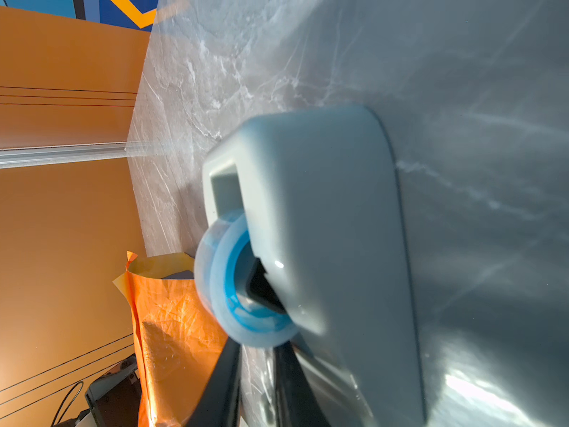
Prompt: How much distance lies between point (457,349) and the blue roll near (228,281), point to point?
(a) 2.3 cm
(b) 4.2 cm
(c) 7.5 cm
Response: (c) 7.5 cm

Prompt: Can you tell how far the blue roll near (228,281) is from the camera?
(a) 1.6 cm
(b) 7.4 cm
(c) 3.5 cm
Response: (b) 7.4 cm

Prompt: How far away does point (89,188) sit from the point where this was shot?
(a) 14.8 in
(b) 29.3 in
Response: (b) 29.3 in

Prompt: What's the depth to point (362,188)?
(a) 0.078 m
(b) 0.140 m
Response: (a) 0.078 m

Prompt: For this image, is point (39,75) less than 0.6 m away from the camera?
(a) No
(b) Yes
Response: (b) Yes

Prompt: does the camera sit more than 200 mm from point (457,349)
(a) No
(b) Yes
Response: (a) No

